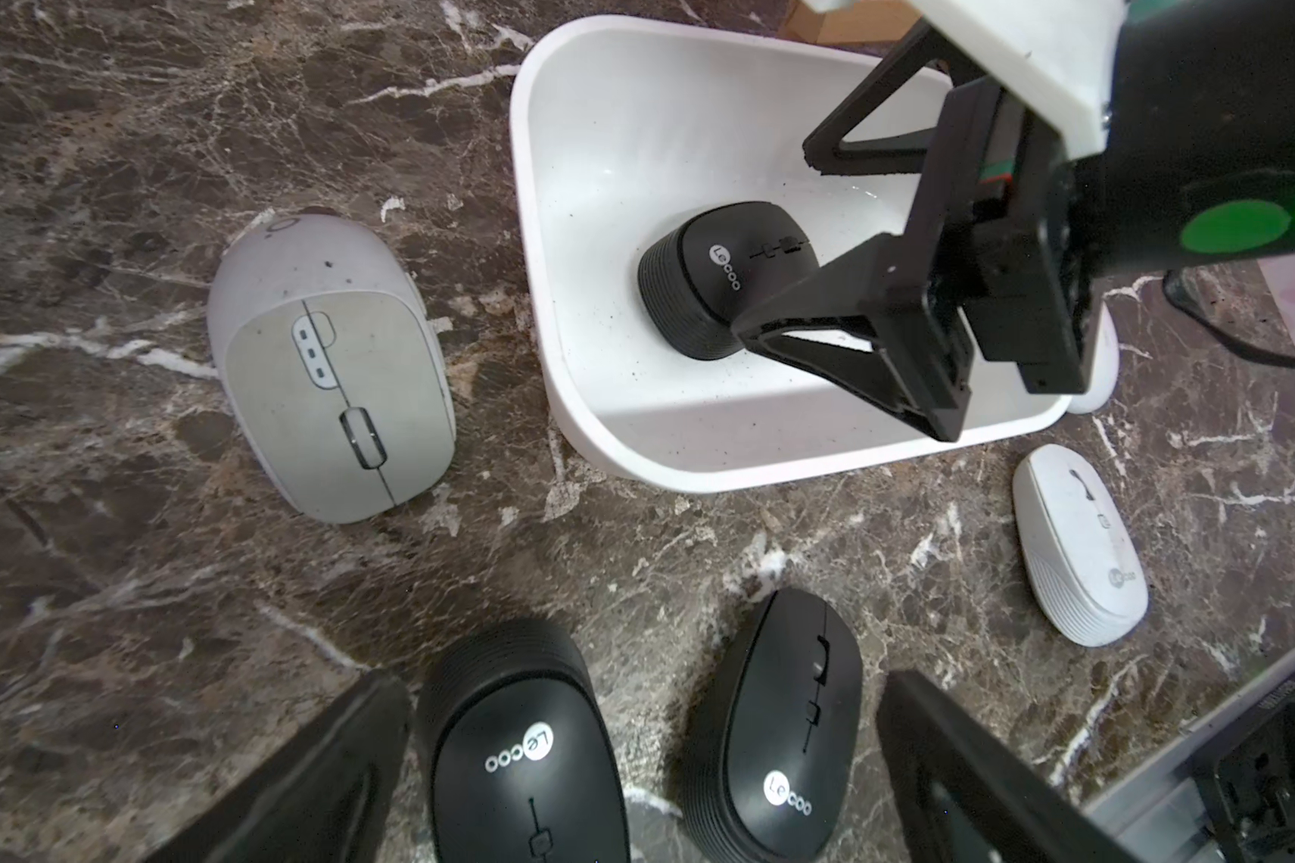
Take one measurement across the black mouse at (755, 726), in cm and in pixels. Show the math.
True size ≈ 6.2 cm
Edges: (695, 715), (855, 744)
Apparent size = √((855 - 695)² + (744 - 715)²) = 163 px
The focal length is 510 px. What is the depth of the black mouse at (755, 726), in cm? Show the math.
Depth = focal length · true size / apparent size = 510 · 6.2 / 163 = 19.4 cm
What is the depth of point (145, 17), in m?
0.196
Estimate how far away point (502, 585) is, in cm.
19.1
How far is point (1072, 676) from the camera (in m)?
0.270
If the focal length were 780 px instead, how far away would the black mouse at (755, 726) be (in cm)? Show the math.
Depth = focal length · true size / apparent size = 780 · 6.2 / 163 = 29.7 cm
